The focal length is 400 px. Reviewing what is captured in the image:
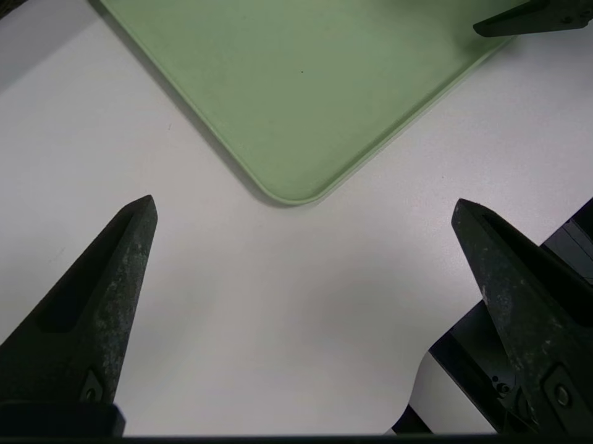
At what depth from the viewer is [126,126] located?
11.94 inches

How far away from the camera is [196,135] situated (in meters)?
0.308

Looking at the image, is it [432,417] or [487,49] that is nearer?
[487,49]

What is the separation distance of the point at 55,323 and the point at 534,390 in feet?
0.342

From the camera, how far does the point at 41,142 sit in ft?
0.969

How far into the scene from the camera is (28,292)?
28.2 cm

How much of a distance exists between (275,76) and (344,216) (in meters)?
0.124

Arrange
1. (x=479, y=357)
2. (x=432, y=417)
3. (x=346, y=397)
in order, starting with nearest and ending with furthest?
(x=346, y=397) → (x=432, y=417) → (x=479, y=357)

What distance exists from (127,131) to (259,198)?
11.6 cm

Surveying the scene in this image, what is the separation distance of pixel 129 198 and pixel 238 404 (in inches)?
6.89

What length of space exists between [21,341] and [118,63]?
0.295m

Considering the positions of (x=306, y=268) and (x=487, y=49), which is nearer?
(x=306, y=268)

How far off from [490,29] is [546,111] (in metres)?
0.086

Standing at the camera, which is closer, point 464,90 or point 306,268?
point 306,268

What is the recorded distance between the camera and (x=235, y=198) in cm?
30.6

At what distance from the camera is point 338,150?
1.039ft

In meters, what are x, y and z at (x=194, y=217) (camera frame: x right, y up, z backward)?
(-0.078, 0.003, -0.301)

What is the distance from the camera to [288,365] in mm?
297

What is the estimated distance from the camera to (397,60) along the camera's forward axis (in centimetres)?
32.9

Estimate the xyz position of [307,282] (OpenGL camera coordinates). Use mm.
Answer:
(8, -46, -305)

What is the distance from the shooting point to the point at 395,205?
318 millimetres

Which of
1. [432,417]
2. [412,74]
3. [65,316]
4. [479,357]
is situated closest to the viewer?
[65,316]

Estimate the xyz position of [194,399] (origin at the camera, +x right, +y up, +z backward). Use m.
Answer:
(-0.075, -0.131, -0.287)
